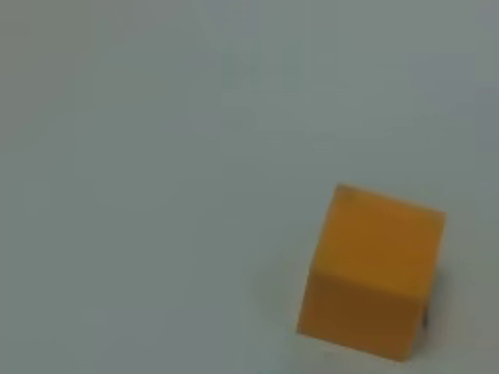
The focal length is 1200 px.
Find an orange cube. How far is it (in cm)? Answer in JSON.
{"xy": [373, 266], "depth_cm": 40.1}
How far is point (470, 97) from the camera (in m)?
0.511
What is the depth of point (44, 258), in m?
0.440
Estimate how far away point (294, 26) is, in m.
0.529
